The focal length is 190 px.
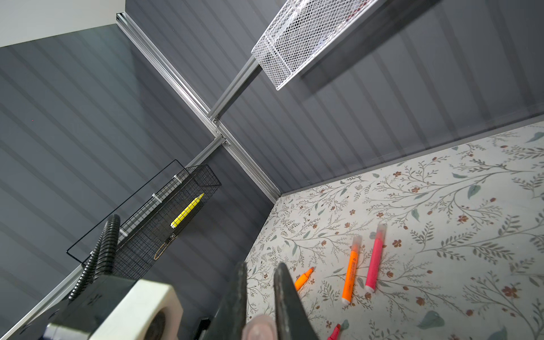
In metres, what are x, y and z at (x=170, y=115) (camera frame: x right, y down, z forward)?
(-0.365, -0.189, 0.757)

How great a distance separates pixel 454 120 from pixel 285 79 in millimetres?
406

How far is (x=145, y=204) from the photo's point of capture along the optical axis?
0.605 m

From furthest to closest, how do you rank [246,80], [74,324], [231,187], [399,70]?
[231,187] → [246,80] → [399,70] → [74,324]

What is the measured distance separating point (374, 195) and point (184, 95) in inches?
30.41

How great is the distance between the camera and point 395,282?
12.72 inches

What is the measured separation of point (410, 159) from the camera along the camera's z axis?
499 millimetres

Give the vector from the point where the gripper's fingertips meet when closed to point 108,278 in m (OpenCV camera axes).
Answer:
(-0.082, 0.007, 0.008)

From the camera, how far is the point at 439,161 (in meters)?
0.432

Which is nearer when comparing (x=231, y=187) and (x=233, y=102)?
(x=233, y=102)

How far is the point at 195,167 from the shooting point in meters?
0.728

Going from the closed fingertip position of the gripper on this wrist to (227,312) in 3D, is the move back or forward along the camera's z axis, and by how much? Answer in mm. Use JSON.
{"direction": "back", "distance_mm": 33}

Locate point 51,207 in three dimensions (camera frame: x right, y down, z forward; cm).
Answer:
(-55.0, 10.2, 49.7)

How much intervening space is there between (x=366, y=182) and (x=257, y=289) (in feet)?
1.867

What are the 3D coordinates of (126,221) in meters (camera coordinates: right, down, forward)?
(-0.400, 0.154, 0.561)

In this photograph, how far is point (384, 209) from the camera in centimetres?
44.3

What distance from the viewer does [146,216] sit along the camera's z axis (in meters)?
0.594

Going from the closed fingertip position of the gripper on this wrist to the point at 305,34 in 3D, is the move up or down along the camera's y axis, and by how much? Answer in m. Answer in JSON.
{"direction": "up", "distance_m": 0.306}

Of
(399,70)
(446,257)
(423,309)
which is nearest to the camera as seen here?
(423,309)

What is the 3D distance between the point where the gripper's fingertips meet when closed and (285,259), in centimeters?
51.1

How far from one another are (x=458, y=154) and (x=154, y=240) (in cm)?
82.3

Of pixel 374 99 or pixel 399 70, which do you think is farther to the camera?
pixel 374 99

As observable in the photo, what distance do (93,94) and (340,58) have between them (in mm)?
765

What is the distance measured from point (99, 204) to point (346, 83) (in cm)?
76.8

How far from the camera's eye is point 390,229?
399 millimetres

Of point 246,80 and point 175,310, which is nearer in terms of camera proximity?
point 175,310

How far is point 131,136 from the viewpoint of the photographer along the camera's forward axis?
2.148 ft
